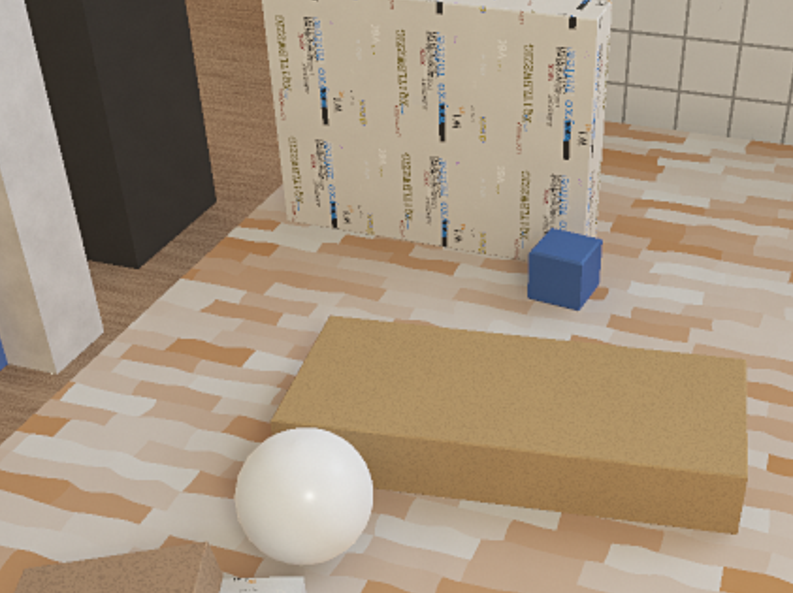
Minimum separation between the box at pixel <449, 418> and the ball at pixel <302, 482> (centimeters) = 1.1
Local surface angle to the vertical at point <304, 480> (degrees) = 54
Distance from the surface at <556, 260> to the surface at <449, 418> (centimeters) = 15.9
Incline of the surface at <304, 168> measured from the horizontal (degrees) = 90
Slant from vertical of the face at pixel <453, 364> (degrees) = 90
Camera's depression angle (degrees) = 32
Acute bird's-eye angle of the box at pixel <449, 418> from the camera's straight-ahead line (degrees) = 74
